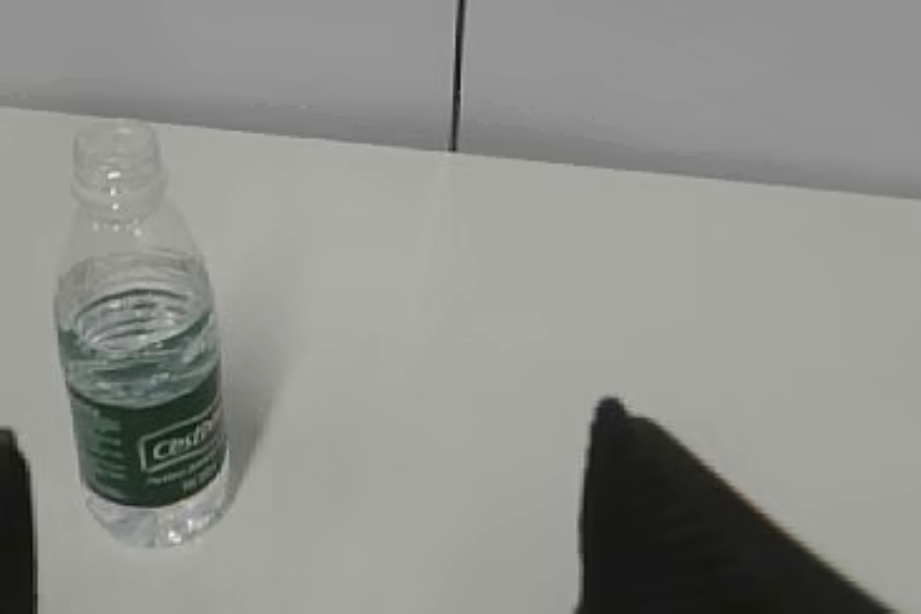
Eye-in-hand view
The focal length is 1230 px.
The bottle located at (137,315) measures 5.7 centimeters across.
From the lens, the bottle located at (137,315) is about 44.2 centimeters away.
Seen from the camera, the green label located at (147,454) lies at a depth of 46.4 centimeters.
